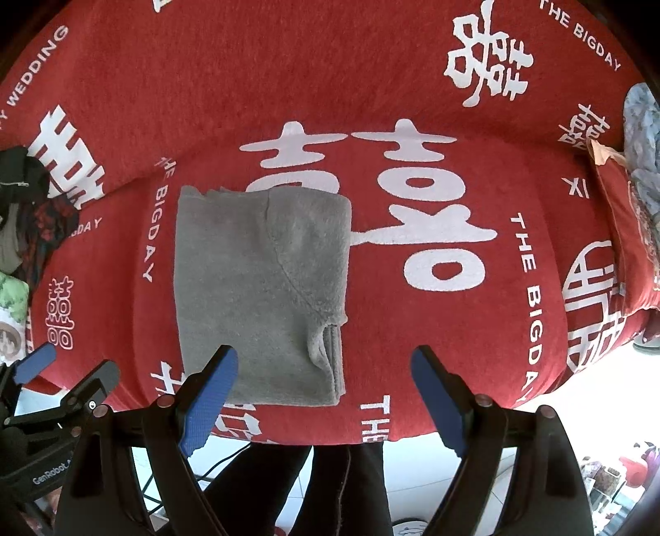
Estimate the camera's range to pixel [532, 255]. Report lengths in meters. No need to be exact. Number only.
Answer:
0.32
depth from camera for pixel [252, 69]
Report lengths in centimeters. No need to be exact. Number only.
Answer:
25
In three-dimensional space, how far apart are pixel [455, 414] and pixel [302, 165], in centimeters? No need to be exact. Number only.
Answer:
39
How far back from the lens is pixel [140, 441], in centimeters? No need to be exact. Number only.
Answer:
6
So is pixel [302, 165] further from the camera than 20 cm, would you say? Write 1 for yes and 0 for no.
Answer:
1
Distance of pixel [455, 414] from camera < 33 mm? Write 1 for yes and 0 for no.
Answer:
0
